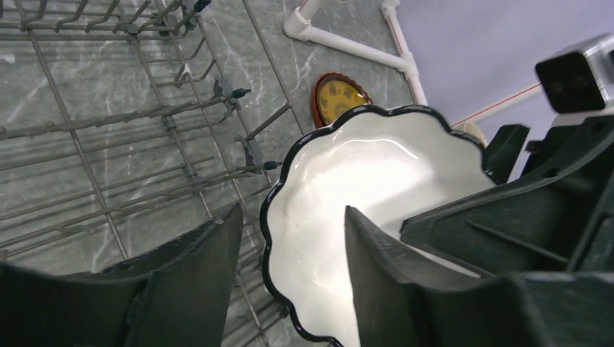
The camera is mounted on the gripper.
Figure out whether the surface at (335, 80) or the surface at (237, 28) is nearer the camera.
The surface at (237, 28).

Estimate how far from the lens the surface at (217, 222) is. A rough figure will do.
115 mm.

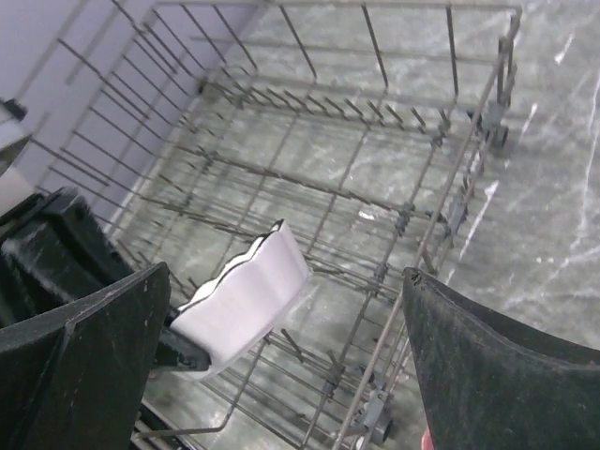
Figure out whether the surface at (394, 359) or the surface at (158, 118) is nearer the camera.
The surface at (394, 359).

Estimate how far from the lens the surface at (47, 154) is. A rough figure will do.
608 mm.

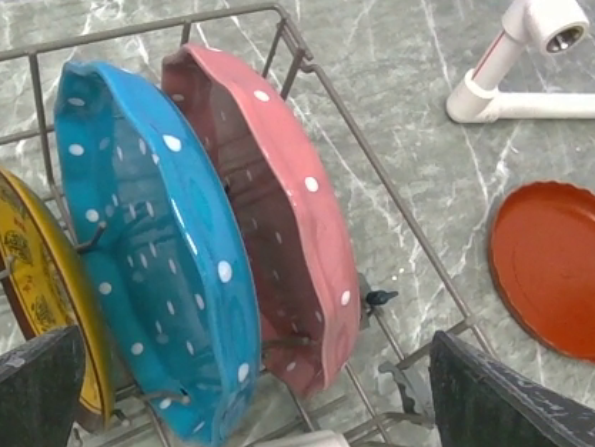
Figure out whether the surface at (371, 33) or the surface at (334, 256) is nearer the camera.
The surface at (334, 256).

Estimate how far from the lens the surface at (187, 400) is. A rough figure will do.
322 mm.

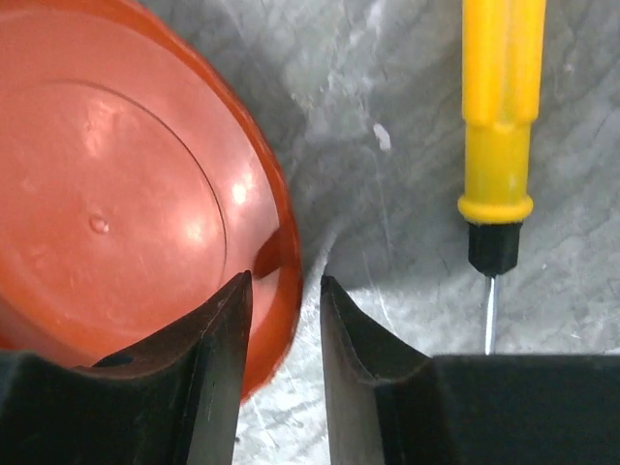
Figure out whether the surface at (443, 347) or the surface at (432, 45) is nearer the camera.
The surface at (432, 45).

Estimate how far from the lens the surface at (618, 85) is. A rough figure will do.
108 mm.

